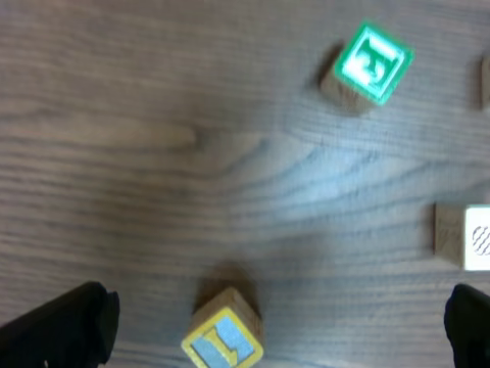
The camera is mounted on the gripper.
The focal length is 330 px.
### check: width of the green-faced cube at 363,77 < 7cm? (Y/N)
Y

